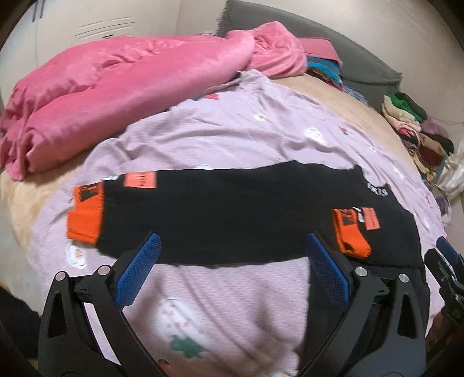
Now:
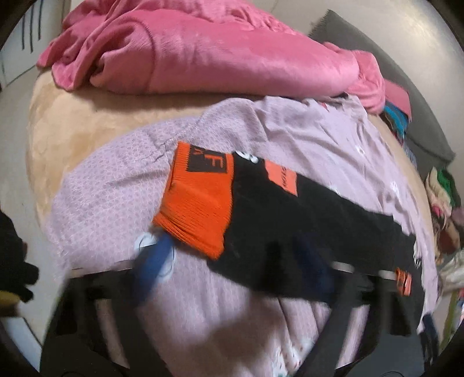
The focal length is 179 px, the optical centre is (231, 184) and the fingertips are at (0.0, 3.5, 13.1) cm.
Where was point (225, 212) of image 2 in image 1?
[99, 217]
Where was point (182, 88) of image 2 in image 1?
[74, 151]
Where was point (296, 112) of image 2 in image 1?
[156, 124]
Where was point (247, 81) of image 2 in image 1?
[114, 122]
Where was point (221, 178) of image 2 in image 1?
[96, 198]
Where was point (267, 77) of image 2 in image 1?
[129, 109]
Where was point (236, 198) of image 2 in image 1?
[108, 207]
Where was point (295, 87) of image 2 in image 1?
[161, 100]
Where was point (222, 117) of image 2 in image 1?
[96, 160]
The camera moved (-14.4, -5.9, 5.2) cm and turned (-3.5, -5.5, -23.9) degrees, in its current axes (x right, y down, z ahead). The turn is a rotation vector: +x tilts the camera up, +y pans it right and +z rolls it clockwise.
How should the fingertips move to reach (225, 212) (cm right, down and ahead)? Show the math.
Same point in image 1: (99, 217)
Lens distortion: too large to triangulate
Depth by eye ≈ 14.0 cm
Right of the camera = (x − centre x) × depth ÷ focal length = (225 − 231) × 14.0 ÷ 179 = -0.5 cm
Down from the camera = (y − centre y) × depth ÷ focal length = (212 − 184) × 14.0 ÷ 179 = 2.2 cm
Offset = (right, down, depth) − fingertips = (-0.5, 2.2, 14.0) − (0.0, 3.5, 13.1) = (-0.5, -1.3, 0.9) cm
Between the fingers? maybe
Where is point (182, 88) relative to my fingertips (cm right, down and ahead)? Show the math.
Same point in image 1: (74, 151)
Lens distortion: too large to triangulate
Depth by eye ≈ 17.5 cm
Right of the camera ≈ -5.5 cm
Down from the camera ≈ -10.8 cm
Offset = (right, down, depth) − fingertips = (-5.5, -10.8, 17.5) − (0.0, 3.5, 13.1) = (-5.5, -14.3, 4.4) cm
Between the fingers? no
